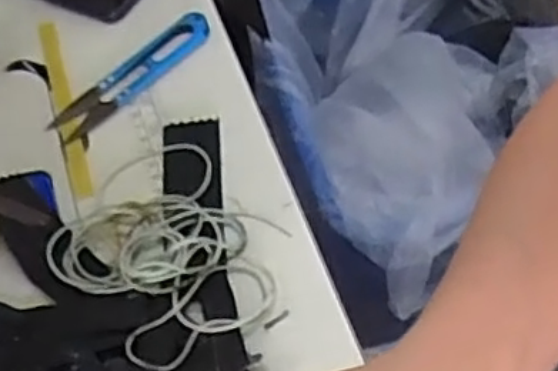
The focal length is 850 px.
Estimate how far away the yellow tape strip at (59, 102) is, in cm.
52.4
